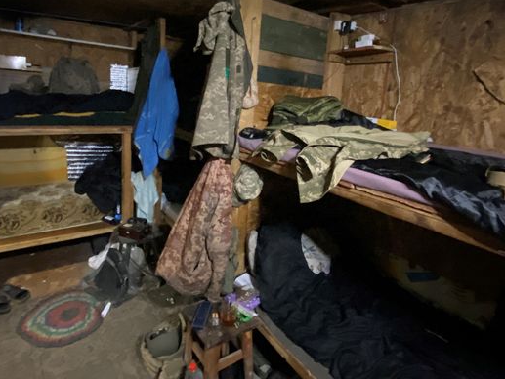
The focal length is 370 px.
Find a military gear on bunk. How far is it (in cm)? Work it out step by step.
Pixel: (335, 152)
Edge pixels: (255, 154), (427, 139)
Span in pixels = sqrt((427 - 255)^2 + (154 - 139)^2) = 173 px
True span ≈ 68.6 cm
Distance = focal length * true span / span in pixels = 370 * 68.6 / 173 = 146.7 cm
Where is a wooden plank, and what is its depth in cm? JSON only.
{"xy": [417, 217], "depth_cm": 122.2}
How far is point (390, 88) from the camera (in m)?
2.244
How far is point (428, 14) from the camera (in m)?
2.032
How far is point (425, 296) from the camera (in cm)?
213.5
